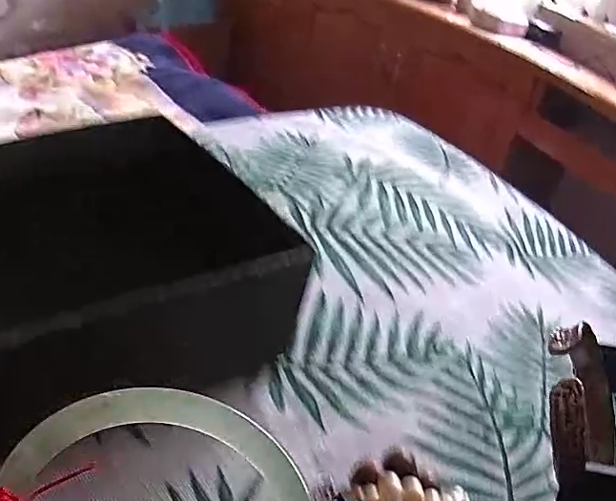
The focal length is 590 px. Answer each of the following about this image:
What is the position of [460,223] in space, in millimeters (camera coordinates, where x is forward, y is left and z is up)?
(377, -100, 20)

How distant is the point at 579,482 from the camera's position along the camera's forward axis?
136 mm

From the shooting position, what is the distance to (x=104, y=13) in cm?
197.9

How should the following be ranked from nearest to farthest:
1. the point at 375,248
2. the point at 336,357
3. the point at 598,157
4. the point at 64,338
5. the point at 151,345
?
1. the point at 64,338
2. the point at 151,345
3. the point at 336,357
4. the point at 375,248
5. the point at 598,157

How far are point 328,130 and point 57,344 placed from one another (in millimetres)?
330

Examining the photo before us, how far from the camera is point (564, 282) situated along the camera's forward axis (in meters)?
0.355

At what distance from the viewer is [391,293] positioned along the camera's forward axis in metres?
0.297

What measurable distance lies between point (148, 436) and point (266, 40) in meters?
1.765

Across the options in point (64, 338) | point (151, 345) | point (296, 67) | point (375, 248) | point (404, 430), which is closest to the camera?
point (64, 338)

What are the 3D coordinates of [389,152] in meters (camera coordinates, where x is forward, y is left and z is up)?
(0.441, -0.064, 0.075)

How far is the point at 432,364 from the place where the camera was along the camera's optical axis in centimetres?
26.2

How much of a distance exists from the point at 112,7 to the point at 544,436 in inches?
85.07

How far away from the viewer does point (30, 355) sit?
0.150m

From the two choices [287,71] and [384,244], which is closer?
[384,244]

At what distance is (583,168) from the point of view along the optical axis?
3.942ft

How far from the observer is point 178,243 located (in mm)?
268

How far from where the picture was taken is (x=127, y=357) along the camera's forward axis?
0.579 ft

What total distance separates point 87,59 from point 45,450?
53.31 inches

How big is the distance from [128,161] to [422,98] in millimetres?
1300

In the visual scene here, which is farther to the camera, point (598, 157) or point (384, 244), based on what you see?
point (598, 157)

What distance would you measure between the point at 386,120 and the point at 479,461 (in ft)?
1.090

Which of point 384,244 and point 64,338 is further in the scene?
point 384,244

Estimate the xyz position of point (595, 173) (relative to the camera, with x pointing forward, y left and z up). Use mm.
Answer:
(1180, -642, 190)
